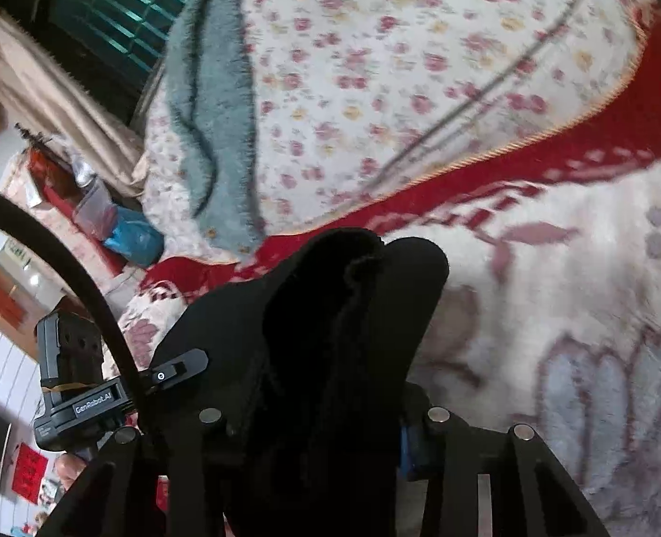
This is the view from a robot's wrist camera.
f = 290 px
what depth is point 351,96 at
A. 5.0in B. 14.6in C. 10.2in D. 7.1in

B

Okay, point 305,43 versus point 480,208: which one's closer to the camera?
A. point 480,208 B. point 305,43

A

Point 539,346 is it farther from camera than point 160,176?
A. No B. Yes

A

